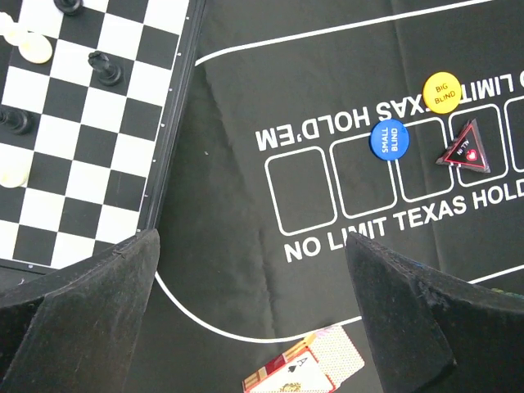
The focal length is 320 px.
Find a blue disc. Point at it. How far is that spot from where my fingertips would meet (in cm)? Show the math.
Where the fingertips would meet: at (251, 238), depth ≈ 14.9 cm
Blue disc: at (390, 135), depth ≈ 38.1 cm
Ahead = object depth − fingertip depth = 38.1 − 14.9 = 23.2 cm
Right of the fingertips ≈ 16.2 cm
Down from the fingertips ≈ -9.4 cm
Straight-line distance = √(ahead² + right² + down²) = √(23.2² + 16.2² + (-9.4)²) = 29.8 cm
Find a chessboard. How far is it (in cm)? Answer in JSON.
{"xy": [90, 149], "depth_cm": 30.7}
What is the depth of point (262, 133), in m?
0.365
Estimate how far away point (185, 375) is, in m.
0.375
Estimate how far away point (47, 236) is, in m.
0.308
